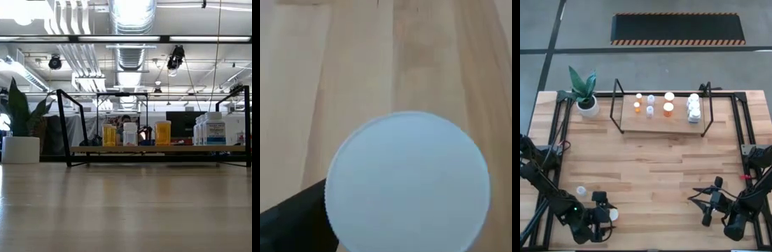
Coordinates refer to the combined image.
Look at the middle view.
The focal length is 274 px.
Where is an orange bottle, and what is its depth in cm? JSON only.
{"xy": [407, 188], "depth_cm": 7.4}
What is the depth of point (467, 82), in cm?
22.3
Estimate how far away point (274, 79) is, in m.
0.215
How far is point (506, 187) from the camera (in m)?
0.191
